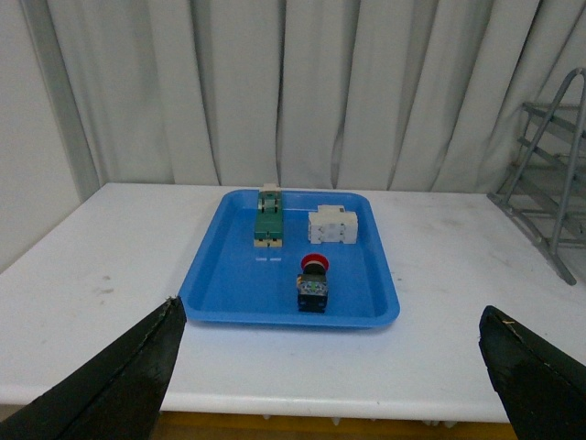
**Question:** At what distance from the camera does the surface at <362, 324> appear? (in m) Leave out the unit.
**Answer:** 0.404

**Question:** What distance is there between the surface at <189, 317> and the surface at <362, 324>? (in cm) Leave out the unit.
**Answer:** 19.3

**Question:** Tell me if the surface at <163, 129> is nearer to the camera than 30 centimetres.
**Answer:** No.

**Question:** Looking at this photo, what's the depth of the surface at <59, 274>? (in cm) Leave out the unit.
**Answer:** 52.0

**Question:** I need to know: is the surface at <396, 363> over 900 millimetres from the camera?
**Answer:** No.

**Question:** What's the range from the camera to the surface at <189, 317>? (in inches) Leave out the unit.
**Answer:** 16.2

